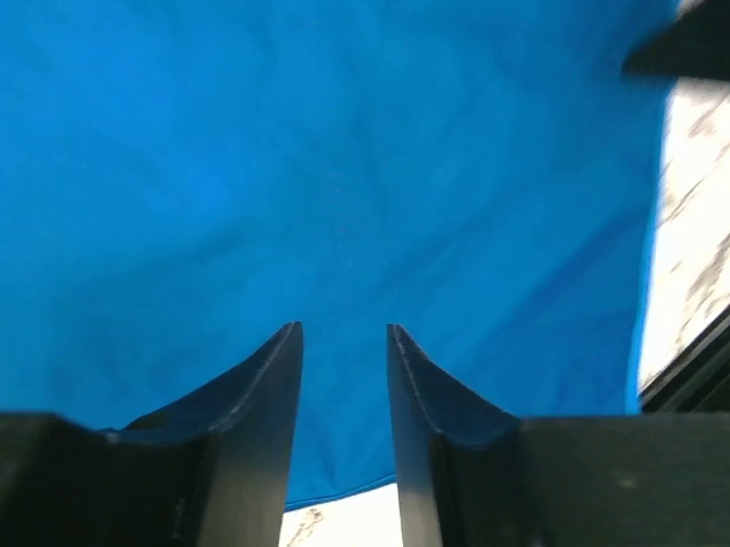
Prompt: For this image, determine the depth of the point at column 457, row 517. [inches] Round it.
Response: 2 inches

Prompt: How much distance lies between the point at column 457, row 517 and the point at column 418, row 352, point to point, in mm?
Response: 64 millimetres

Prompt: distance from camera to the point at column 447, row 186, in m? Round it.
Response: 0.25 metres

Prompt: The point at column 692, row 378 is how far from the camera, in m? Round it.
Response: 0.34 metres

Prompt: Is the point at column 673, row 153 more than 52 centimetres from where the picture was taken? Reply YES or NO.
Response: NO

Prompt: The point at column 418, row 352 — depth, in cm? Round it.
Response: 12 centimetres

